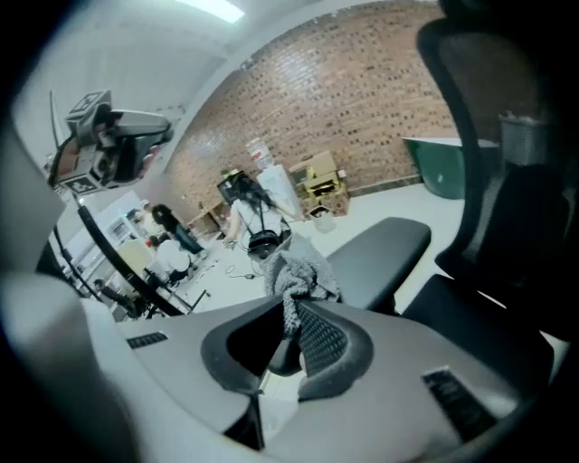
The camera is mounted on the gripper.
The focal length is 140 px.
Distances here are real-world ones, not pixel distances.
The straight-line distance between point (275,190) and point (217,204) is 6.0ft.
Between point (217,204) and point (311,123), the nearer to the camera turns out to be point (311,123).
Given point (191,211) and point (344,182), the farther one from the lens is point (191,211).
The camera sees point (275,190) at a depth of 6.3ft.
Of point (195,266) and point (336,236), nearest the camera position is point (336,236).
